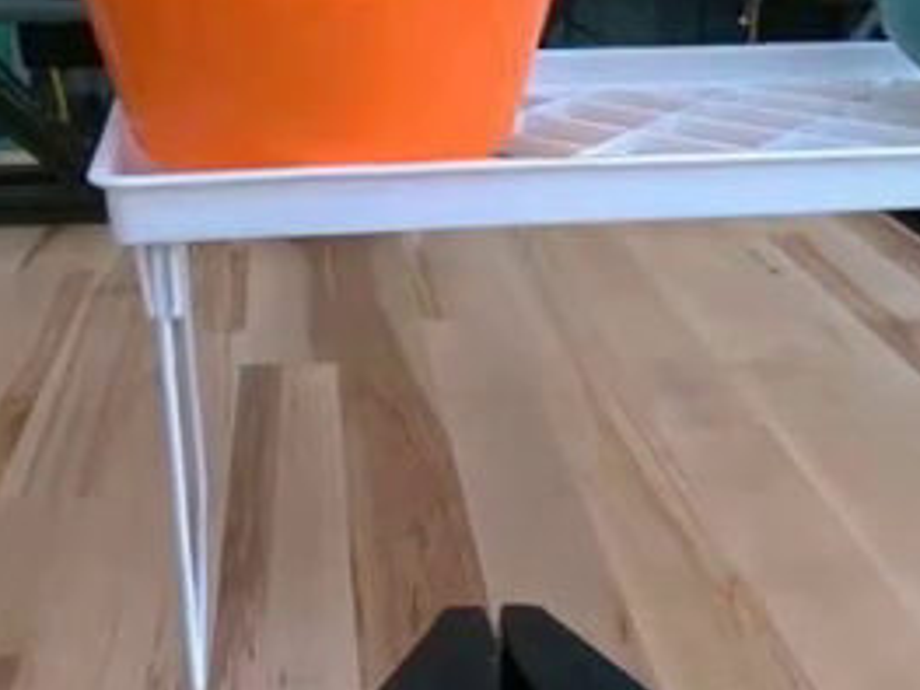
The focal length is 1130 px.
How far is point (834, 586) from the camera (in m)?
0.377
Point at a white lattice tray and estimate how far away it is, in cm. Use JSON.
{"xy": [711, 117], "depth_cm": 33.6}
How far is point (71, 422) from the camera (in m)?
0.481
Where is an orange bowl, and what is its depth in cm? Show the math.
Pixel: (271, 71)
Opposite edges: (106, 64), (529, 64)
Size in pixels = 529 - 106 = 423 px
Real size ~ 10.4 cm
Distance = focal length * real size / size in pixels = 1130 * 10.4 / 423 = 27.8 cm
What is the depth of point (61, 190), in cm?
73.1
